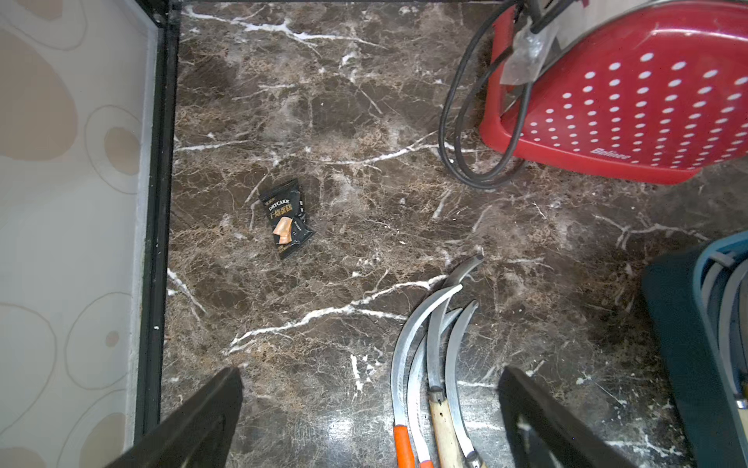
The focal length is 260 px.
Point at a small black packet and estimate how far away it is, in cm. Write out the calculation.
Pixel: (281, 200)
Endpoints: (277, 186), (299, 247)
Size in the image = √((299 - 277)² + (247 - 186)²) = 65 px
Actual size ≈ 7.5 cm
Depth = focal length · actual size / size in the image = 260 · 7.5 / 65 = 30.0 cm
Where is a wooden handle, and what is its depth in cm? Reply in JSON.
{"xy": [450, 447], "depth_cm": 28.4}
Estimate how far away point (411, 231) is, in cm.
33.5
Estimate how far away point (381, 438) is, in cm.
30.5
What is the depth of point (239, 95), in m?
0.35
